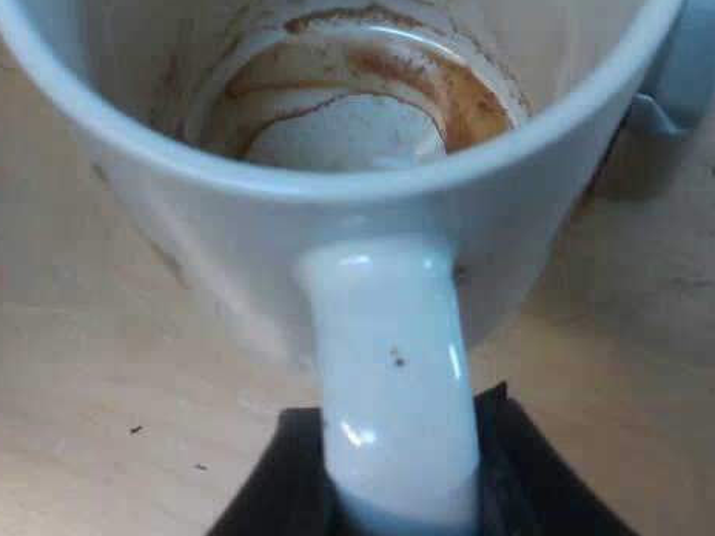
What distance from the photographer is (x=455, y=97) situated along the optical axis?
0.185 m

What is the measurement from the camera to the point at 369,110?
188 mm

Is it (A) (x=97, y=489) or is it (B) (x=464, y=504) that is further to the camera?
(A) (x=97, y=489)

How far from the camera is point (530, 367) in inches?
12.31

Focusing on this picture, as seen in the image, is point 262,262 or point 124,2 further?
point 124,2

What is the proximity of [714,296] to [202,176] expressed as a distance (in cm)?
25.8

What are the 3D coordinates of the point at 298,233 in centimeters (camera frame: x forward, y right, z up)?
(10.0, -0.6, 0.4)

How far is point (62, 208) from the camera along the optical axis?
0.343 meters

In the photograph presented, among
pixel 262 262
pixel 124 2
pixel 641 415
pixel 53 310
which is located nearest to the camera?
pixel 262 262

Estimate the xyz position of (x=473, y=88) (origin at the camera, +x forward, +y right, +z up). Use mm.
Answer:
(183, 23, 35)

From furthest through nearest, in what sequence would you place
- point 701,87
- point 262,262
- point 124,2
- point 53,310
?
1. point 53,310
2. point 701,87
3. point 124,2
4. point 262,262

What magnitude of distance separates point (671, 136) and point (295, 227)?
0.206 m

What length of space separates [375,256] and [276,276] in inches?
0.67

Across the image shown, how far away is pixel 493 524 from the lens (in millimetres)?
90

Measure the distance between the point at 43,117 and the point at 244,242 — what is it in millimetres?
273

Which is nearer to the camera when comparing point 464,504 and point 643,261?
point 464,504

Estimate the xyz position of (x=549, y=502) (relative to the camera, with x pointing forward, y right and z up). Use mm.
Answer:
(85, 17, -21)

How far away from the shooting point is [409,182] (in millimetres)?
94

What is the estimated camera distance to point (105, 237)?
0.339 m

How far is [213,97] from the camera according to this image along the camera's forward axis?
17.8 cm

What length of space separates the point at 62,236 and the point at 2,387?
5.6cm

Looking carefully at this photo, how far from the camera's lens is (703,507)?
0.974 ft
